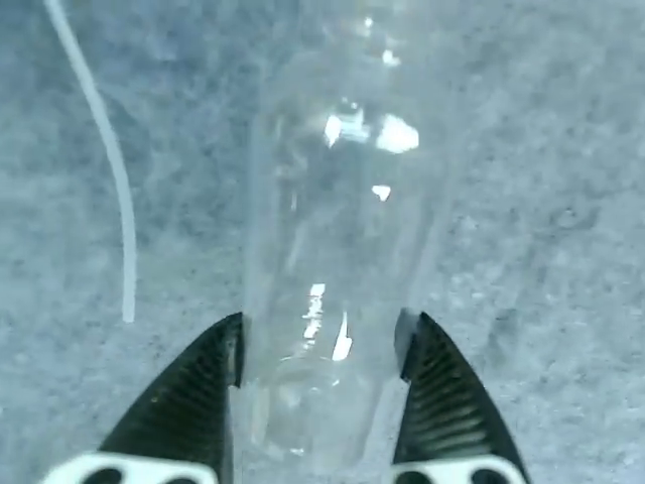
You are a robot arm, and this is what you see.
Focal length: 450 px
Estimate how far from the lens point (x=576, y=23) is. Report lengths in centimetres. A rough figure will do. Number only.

13

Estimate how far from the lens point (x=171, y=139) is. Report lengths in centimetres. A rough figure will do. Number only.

13

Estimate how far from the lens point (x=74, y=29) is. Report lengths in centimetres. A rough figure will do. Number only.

12

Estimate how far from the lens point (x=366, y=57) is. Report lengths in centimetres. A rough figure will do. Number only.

12

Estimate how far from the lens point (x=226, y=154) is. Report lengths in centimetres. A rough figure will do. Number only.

13

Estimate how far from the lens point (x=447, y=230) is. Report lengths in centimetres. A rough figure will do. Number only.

15

